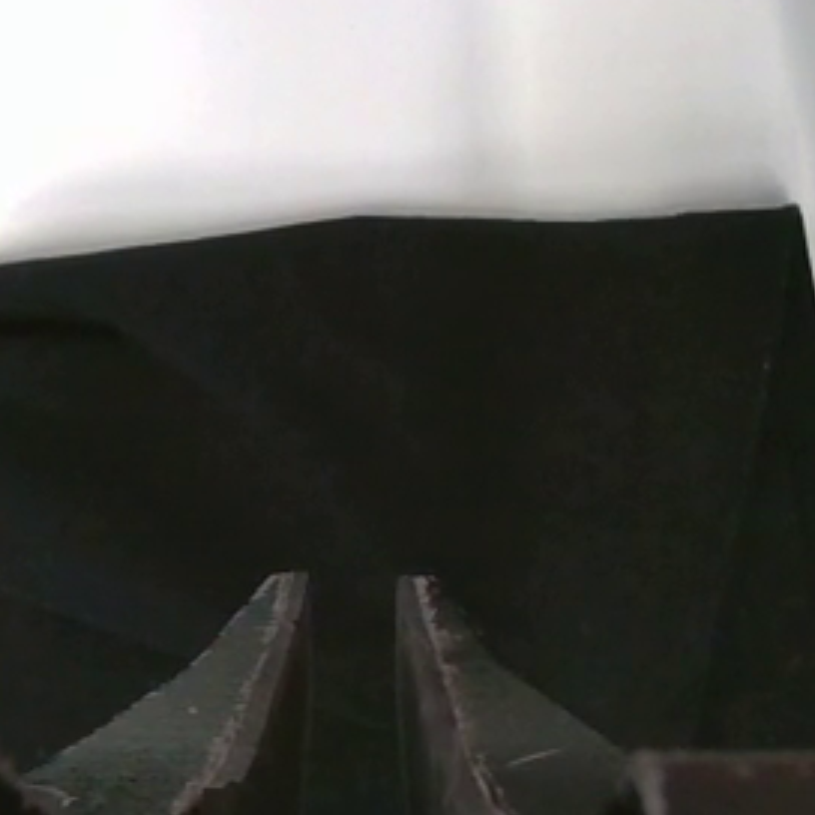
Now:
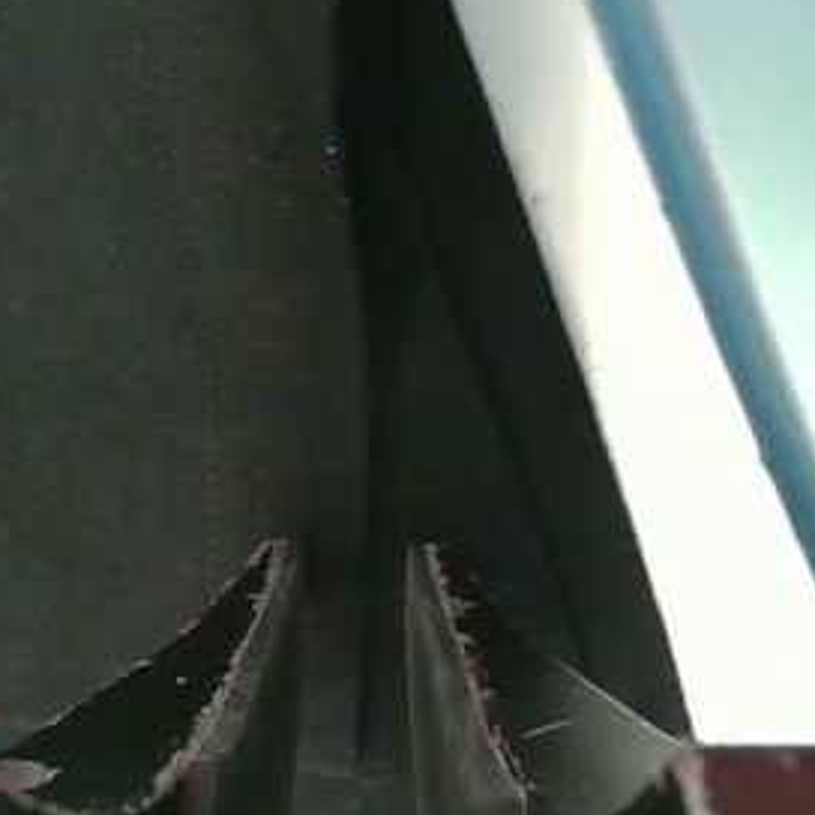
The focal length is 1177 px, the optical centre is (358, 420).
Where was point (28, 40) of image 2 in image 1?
[546, 261]
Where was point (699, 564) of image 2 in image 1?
out of view
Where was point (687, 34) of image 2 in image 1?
out of view
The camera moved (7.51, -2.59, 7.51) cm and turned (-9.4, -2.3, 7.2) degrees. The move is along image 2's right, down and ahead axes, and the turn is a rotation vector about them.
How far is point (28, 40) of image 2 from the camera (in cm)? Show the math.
Match in image 1: (546, 261)
Lens distortion: small
Without the rotation = (546, 261) rotated by (9.4, 2.3, -7.2) degrees = (568, 30)
Shift in x = 568 - 28 = 540 px
Pixels from centre = 568 - 358 = 210 px
Depth = (focal length * move right - pixels from centre * move ahead) / shift = (1177 * 7.51 - 210 * 7.51) / 540 = (8839.27 - 1577.1) / 540 = 7262.17 / 540 = 13.4 cm
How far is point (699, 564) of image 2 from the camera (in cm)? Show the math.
Match in image 1: out of view, so can't triangulate
Estimated depth ≈ 14.1 cm
